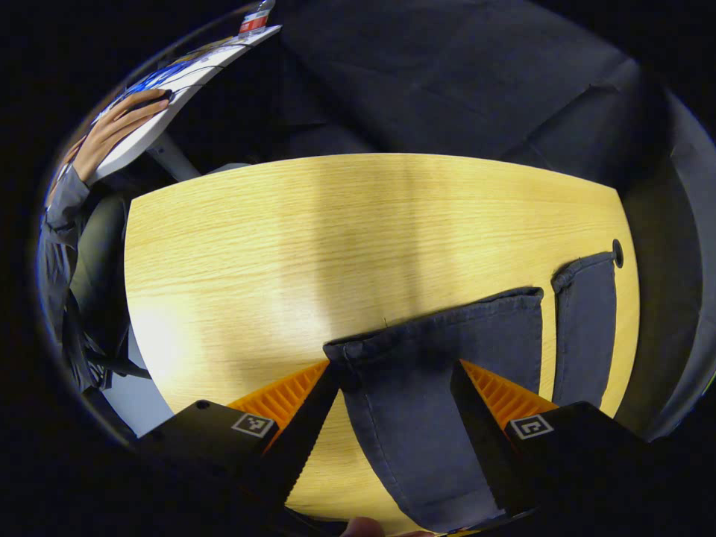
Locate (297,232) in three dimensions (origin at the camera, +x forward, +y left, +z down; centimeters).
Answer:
(15.8, 4.2, -2.8)

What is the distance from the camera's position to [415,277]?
0.166m

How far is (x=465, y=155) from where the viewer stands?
0.540 m

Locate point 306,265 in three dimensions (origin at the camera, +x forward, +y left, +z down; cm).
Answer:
(15.6, 3.5, -0.3)

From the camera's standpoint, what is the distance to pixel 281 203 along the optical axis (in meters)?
0.158

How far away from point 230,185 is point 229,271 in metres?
0.073

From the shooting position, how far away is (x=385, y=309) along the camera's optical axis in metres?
0.160

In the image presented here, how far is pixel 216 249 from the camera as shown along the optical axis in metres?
0.149

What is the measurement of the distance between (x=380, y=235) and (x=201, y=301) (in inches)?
5.57

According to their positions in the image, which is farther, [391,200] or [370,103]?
[370,103]

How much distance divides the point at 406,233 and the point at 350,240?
0.041 metres

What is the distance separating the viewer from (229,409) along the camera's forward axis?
0.238 feet

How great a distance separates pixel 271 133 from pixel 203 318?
0.817m

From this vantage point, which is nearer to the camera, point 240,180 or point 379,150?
point 240,180

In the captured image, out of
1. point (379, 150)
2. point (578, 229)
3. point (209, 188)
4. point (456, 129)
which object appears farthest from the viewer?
point (379, 150)

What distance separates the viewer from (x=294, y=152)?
75.8cm

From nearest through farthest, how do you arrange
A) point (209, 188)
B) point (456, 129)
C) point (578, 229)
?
point (209, 188), point (578, 229), point (456, 129)

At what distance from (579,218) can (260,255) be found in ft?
1.170

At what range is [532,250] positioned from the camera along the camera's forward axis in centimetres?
18.3

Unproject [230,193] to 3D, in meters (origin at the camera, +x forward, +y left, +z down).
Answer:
(0.154, 0.098, -0.063)

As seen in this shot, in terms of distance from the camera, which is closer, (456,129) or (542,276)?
(542,276)

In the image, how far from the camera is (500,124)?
1.311 feet

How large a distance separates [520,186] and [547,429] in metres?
0.242
